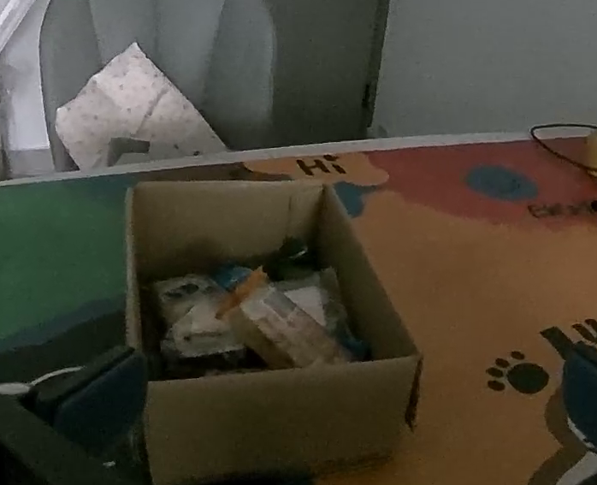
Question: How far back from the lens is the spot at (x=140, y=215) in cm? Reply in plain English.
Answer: Its depth is about 47.7 centimeters.

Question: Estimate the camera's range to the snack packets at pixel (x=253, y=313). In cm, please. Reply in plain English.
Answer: It's about 38.1 centimeters away.

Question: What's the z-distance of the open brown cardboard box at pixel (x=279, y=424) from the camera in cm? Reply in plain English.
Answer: I'd estimate 34.4 centimeters.

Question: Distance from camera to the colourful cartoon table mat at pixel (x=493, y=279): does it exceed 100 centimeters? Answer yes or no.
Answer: No

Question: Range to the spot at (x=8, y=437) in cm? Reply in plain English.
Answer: It's about 7.9 centimeters away.

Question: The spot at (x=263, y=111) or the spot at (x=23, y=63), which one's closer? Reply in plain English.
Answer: I'd say the spot at (x=263, y=111).

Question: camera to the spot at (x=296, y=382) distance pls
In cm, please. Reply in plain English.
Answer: Approximately 32.9 centimeters.

